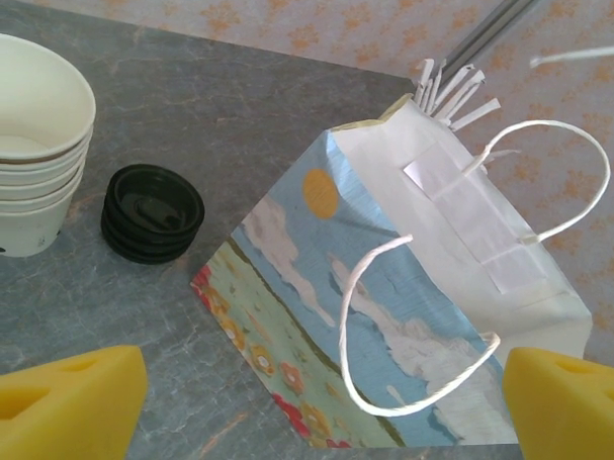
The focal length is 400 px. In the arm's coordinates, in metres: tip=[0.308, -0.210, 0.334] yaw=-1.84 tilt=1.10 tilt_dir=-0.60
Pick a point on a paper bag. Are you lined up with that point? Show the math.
Paper bag: pixel (405, 307)
Going straight down, the gripper lands at: (119, 434)
Offset right in the picture ≈ 0.105 m
Offset up in the picture ≈ 0.057 m
Picture right, in the arm's axes = (cos(yaw), sin(yaw)) = (cos(-1.84), sin(-1.84)) = (-0.266, -0.964)
Picture up, in the arm's axes = (-sin(yaw), cos(yaw)) = (0.964, -0.266)
Move = offset right × picture right + offset up × picture up = 0.105 × (-0.266, -0.964) + 0.057 × (0.964, -0.266) = (0.027, -0.116) m
Target = tip + move = (0.308, -0.210) + (0.027, -0.116) = (0.335, -0.326) m
Distance to move = √(0.027² + (-0.116)²) = 0.119 m
Lined up (within 0.02 m)? 0.119 ≥ 0.02, so no
